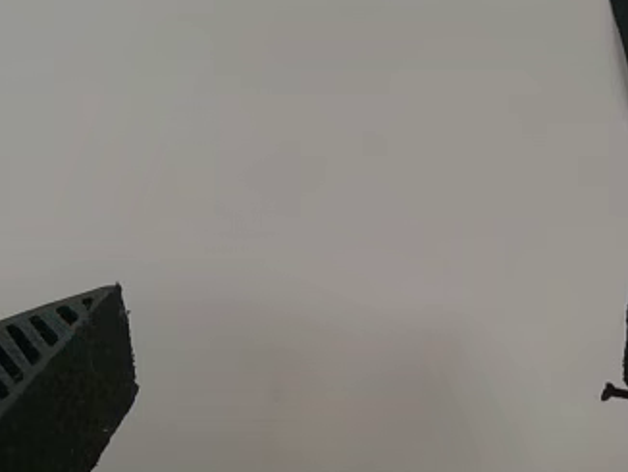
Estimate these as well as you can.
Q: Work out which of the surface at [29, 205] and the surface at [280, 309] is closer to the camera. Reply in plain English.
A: That would be the surface at [280, 309].
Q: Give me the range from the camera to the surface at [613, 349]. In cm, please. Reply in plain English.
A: 30.4 cm, roughly.
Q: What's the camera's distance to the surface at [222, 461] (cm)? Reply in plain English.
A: Estimated at 29.1 cm.
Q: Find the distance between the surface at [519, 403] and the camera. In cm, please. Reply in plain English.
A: Close to 29.2 cm.
